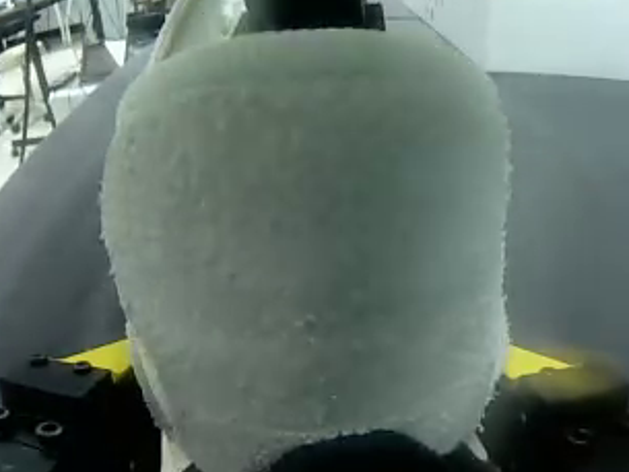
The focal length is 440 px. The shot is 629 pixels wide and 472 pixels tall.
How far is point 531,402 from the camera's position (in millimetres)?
69

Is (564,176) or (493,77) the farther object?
(493,77)

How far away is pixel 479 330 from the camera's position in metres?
0.066

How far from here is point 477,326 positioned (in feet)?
0.215

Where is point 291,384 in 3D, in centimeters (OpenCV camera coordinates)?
(-0.3, 2.2, 6.1)

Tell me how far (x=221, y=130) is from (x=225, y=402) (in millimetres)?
42

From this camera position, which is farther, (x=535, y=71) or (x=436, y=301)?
(x=535, y=71)

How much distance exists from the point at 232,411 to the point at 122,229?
0.033 meters

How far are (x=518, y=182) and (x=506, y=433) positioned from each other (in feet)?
0.562

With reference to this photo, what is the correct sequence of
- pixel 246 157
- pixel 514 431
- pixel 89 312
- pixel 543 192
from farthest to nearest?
1. pixel 543 192
2. pixel 89 312
3. pixel 514 431
4. pixel 246 157

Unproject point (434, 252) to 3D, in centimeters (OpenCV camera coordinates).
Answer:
(1.6, 0.2, 5.8)

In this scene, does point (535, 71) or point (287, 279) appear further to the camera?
point (535, 71)

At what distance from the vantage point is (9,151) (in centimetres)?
193.3

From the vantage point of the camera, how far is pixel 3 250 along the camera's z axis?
0.622 ft

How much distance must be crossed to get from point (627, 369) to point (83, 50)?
85.97 inches

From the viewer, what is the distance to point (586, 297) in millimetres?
151

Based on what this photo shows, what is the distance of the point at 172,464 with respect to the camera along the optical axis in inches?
4.44

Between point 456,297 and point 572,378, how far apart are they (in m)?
0.037

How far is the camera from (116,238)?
6.2cm

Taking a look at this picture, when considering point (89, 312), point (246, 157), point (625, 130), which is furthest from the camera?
point (625, 130)

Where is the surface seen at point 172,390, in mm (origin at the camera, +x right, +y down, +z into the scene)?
(-24, 27, 68)

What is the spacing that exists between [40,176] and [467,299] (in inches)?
10.95

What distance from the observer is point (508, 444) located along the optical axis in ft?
0.247
